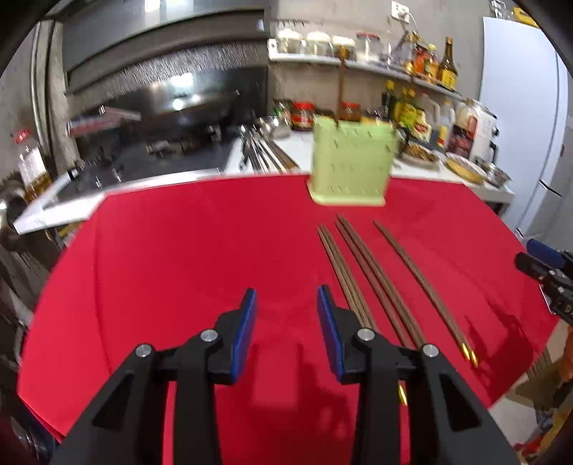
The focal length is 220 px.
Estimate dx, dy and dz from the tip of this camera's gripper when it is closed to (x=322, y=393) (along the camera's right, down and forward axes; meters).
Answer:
(0.032, 0.098, 0.027)

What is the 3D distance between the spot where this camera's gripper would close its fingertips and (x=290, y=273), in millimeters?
128

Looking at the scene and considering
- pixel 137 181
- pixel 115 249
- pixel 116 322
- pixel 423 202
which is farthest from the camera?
pixel 137 181

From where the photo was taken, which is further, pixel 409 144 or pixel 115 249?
pixel 409 144

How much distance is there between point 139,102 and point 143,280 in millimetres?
800

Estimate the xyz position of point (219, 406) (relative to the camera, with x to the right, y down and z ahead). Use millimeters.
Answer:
(-57, 142, 144)

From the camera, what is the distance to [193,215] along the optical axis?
1.112 ft

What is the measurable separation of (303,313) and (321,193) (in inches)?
8.65

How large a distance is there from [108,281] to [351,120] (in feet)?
2.763

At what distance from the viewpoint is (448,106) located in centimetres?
63.0

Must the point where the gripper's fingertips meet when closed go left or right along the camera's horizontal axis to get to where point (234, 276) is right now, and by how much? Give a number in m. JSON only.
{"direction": "left", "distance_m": 0.061}

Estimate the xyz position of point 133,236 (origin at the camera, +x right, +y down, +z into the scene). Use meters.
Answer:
(-0.250, -0.008, 0.298)

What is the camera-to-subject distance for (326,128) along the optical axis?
0.288 meters

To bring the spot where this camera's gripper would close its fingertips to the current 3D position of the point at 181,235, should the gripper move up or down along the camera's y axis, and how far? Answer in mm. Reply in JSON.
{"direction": "up", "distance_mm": 44}

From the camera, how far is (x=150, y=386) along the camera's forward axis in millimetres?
49

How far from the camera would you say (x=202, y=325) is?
0.202 metres

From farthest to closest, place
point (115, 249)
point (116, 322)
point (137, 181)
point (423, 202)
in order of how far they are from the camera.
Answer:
point (137, 181)
point (423, 202)
point (115, 249)
point (116, 322)

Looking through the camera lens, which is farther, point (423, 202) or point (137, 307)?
point (423, 202)

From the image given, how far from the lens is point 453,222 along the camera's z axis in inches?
13.67

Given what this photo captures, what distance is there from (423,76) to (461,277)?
30.96 inches

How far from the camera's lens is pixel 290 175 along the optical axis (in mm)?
445

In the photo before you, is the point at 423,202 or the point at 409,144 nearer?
the point at 423,202

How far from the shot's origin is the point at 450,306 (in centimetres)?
21.5

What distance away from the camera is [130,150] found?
64.7 centimetres

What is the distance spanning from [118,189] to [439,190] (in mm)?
798

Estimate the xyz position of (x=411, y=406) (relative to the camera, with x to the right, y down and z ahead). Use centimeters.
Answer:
(4.5, 5.9, 5.3)

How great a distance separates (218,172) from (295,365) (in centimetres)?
41.1
